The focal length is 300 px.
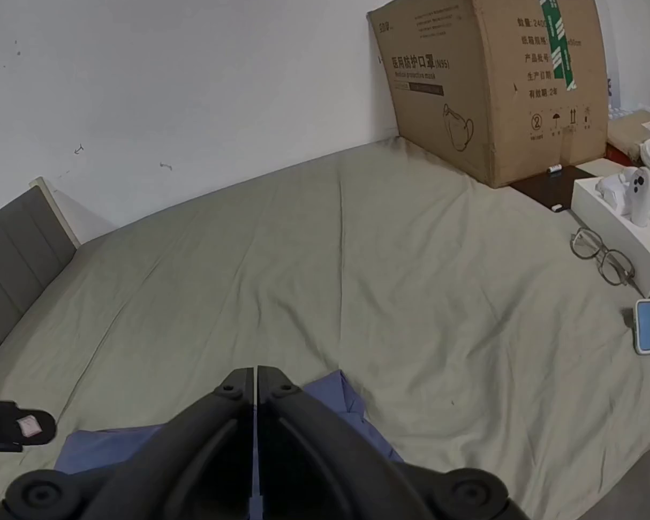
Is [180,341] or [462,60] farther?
[462,60]

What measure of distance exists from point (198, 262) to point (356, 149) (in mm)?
736

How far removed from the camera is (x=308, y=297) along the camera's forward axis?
1.665ft

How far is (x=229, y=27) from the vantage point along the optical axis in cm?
81.8

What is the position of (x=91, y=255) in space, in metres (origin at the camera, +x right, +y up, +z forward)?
(-0.887, 0.008, 0.925)

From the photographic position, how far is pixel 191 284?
1.996 feet

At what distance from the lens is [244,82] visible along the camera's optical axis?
3.082ft

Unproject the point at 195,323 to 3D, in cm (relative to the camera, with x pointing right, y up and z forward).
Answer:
(-22.8, -11.8, 50.3)

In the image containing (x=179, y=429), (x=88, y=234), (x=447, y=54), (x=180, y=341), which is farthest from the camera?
(x=88, y=234)

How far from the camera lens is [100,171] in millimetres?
971

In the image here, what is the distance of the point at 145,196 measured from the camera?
1.08 m

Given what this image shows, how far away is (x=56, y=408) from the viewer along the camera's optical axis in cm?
35.8

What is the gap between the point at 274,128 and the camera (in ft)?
3.47

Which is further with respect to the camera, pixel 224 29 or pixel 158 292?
pixel 224 29

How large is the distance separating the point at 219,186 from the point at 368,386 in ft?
3.32

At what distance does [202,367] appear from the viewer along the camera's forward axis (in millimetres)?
418

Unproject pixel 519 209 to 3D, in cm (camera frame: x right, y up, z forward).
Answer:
(42.3, 10.0, 57.6)

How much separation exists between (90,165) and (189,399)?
112.4 centimetres

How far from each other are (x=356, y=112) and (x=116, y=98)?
3.041ft

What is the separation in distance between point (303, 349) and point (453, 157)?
700 mm

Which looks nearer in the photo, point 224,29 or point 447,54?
point 447,54

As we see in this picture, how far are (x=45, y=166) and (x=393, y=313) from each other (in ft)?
4.74

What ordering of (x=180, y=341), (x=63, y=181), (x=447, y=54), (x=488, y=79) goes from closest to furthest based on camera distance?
(x=180, y=341), (x=488, y=79), (x=447, y=54), (x=63, y=181)
